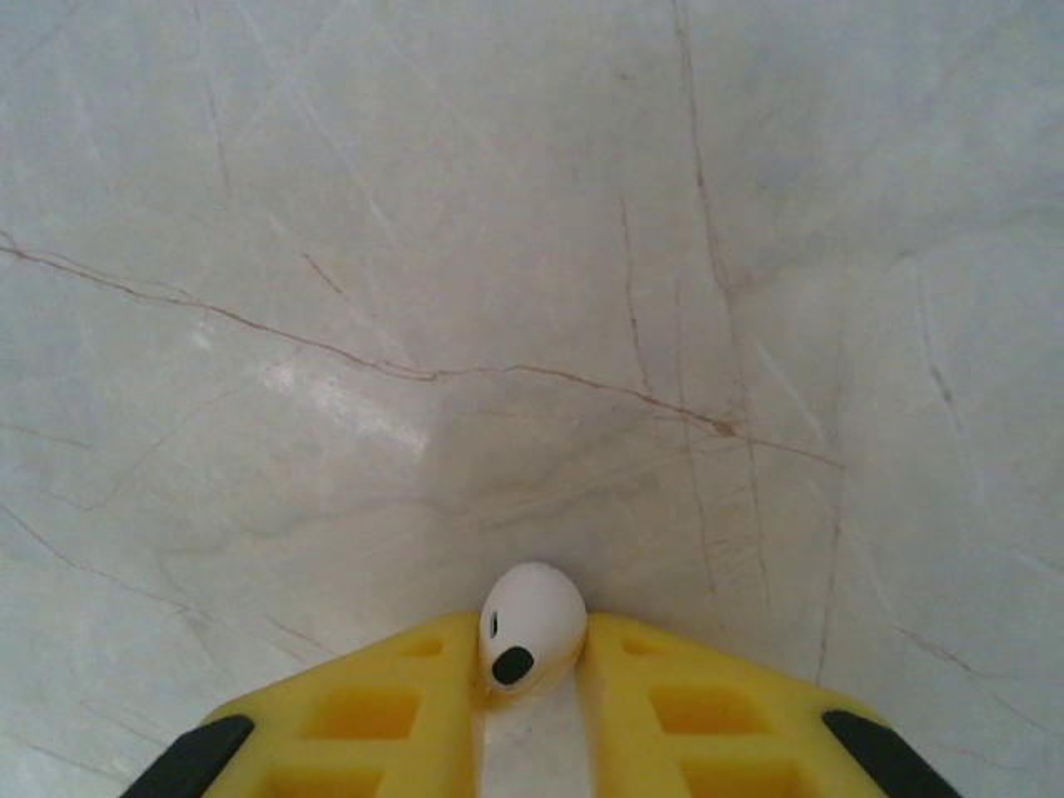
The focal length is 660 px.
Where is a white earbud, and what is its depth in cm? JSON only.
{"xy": [534, 619], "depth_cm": 7.8}
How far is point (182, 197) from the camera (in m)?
0.08
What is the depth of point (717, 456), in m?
0.08
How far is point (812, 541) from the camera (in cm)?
8.0
